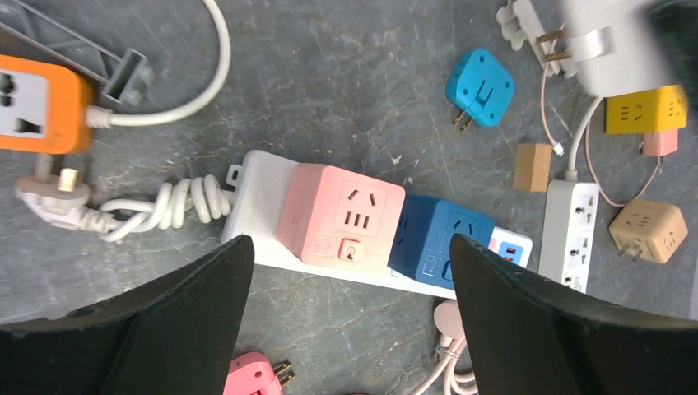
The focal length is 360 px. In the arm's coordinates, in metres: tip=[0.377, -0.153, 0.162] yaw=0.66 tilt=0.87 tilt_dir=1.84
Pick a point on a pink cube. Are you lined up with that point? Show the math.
Pink cube: pixel (342, 214)
Going straight down, the gripper lands at: (306, 221)
Gap right in the picture ~ 0.021 m
Gap up in the picture ~ 0.004 m
Picture right, in the arm's axes = (cos(yaw), sin(yaw)) = (cos(0.66), sin(0.66)) = (0.790, 0.613)
Picture up, in the arm's axes = (-sin(yaw), cos(yaw)) = (-0.613, 0.790)
Move = gap right * picture right + gap up * picture up = 0.021 * (0.790, 0.613) + 0.004 * (-0.613, 0.790) = (0.014, 0.016) m
Goal = tip + move = (0.377, -0.153) + (0.014, 0.016) = (0.391, -0.137) m
Length of the move = sqrt(0.014**2 + 0.016**2) = 0.021 m
Lined up (within 0.02 m)? 0.021 >= 0.02, so no
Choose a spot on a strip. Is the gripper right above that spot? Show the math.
Strip: pixel (255, 197)
Going straight down, the gripper lands at: (306, 221)
Gap right in the picture ~ -0.020 m
Gap up in the picture ~ 0.010 m
Picture right, in the arm's axes = (cos(yaw), sin(yaw)) = (cos(0.66), sin(0.66)) = (0.790, 0.613)
Picture up, in the arm's axes = (-sin(yaw), cos(yaw)) = (-0.613, 0.790)
Move = gap right * picture right + gap up * picture up = -0.020 * (0.790, 0.613) + 0.010 * (-0.613, 0.790) = (-0.022, -0.004) m
Goal = tip + move = (0.377, -0.153) + (-0.022, -0.004) = (0.355, -0.157) m
Length of the move = sqrt((-0.022)**2 + (-0.004)**2) = 0.022 m
Lined up (within 0.02 m)? 0.022 >= 0.02, so no
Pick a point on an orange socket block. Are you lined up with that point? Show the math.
Orange socket block: pixel (37, 103)
Going straight down, the gripper lands at: (306, 221)
Gap right in the picture ~ -0.135 m
Gap up in the picture ~ 0.068 m
Picture right, in the arm's axes = (cos(yaw), sin(yaw)) = (cos(0.66), sin(0.66)) = (0.790, 0.613)
Picture up, in the arm's axes = (-sin(yaw), cos(yaw)) = (-0.613, 0.790)
Move = gap right * picture right + gap up * picture up = -0.135 * (0.790, 0.613) + 0.068 * (-0.613, 0.790) = (-0.148, -0.029) m
Goal = tip + move = (0.377, -0.153) + (-0.148, -0.029) = (0.229, -0.182) m
Length of the move = sqrt((-0.148)**2 + (-0.029)**2) = 0.151 m
Lined up (within 0.02 m)? 0.151 >= 0.02, so no
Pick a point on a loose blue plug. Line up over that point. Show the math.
Loose blue plug: pixel (480, 86)
Going straight down, the gripper lands at: (306, 221)
Gap right in the picture ~ 0.192 m
Gap up in the picture ~ 0.105 m
Picture right, in the arm's axes = (cos(yaw), sin(yaw)) = (cos(0.66), sin(0.66)) = (0.790, 0.613)
Picture up, in the arm's axes = (-sin(yaw), cos(yaw)) = (-0.613, 0.790)
Move = gap right * picture right + gap up * picture up = 0.192 * (0.790, 0.613) + 0.105 * (-0.613, 0.790) = (0.087, 0.201) m
Goal = tip + move = (0.377, -0.153) + (0.087, 0.201) = (0.464, 0.048) m
Length of the move = sqrt(0.087**2 + 0.201**2) = 0.219 m
Already lined up (within 0.02 m)? 0.219 >= 0.02, so no
